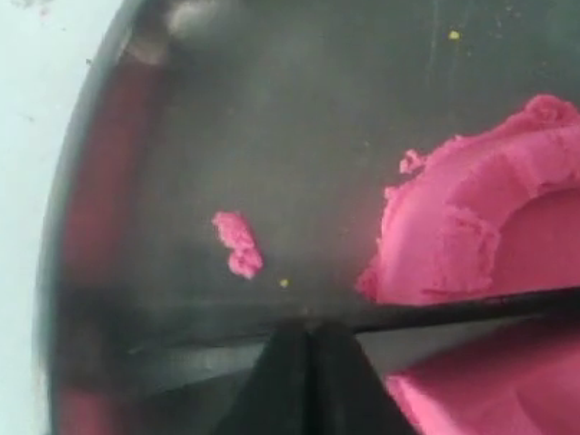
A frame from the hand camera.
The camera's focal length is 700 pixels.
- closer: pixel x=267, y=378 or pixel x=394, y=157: Pixel x=267, y=378.
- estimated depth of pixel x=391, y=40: 0.16 m.
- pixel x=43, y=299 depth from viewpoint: 0.14 m.
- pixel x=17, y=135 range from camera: 0.15 m.
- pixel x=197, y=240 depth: 0.15 m.
